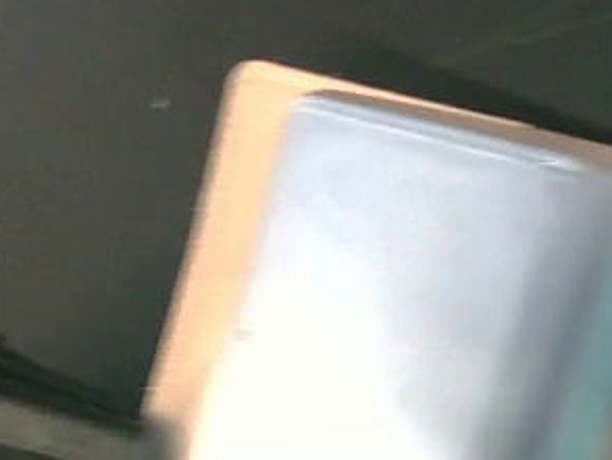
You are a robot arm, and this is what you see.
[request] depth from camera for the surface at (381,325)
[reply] around 13.4 centimeters
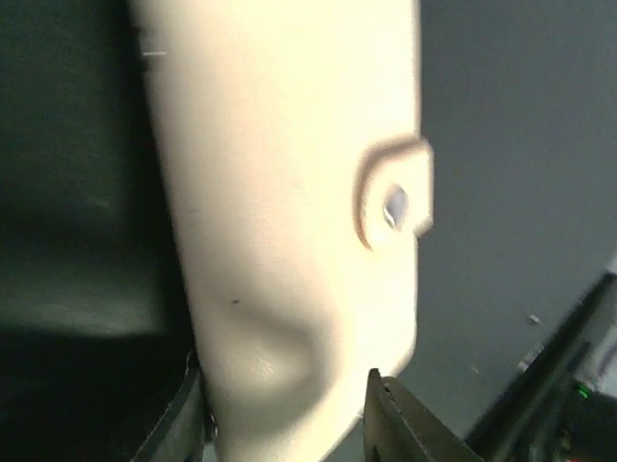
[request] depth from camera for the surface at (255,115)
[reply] around 8.0 centimeters
